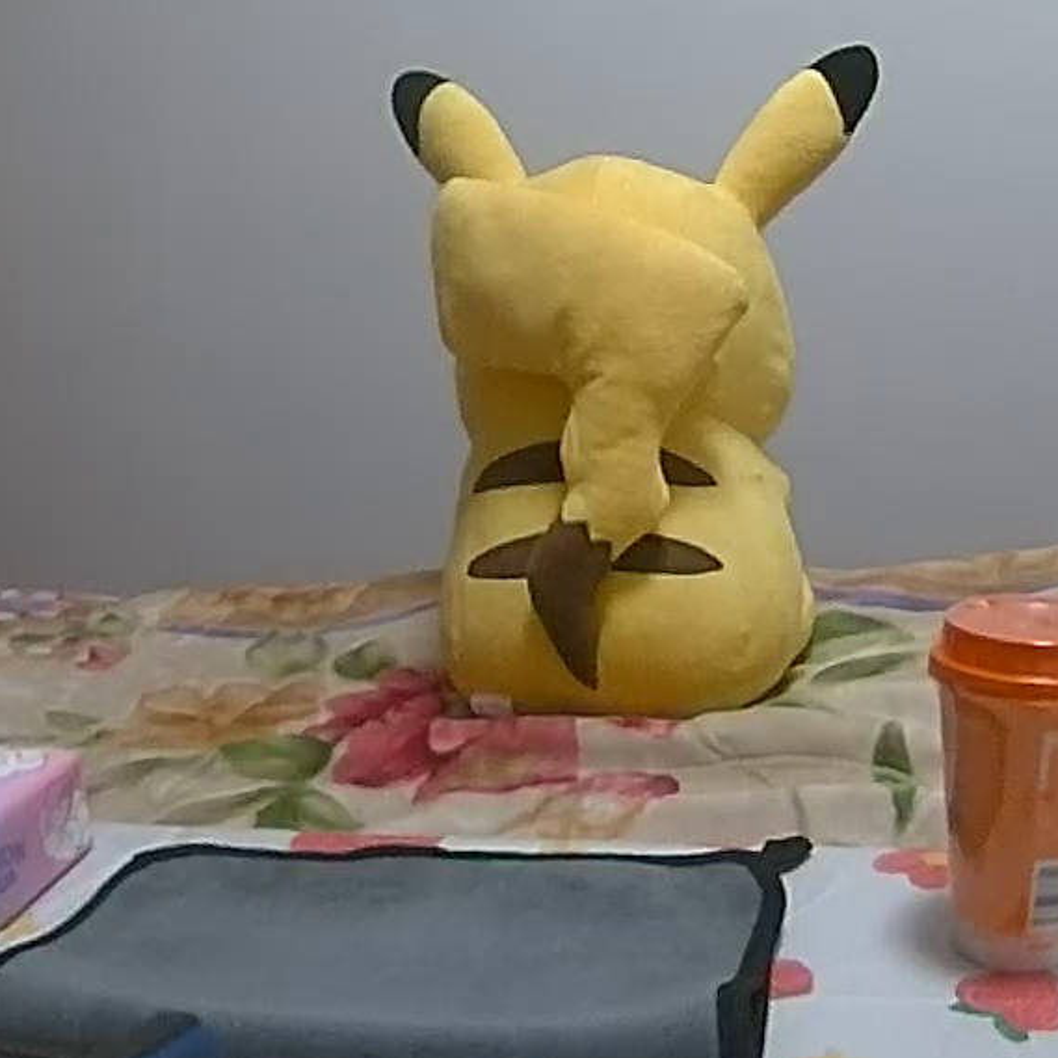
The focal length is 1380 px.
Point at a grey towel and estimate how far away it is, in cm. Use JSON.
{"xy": [382, 977], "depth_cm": 51.3}
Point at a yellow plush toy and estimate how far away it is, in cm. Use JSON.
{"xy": [608, 298], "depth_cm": 77.7}
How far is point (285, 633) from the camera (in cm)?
108.2
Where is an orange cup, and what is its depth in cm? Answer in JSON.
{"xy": [1044, 675], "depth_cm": 48.4}
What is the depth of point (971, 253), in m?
1.735
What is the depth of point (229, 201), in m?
1.778
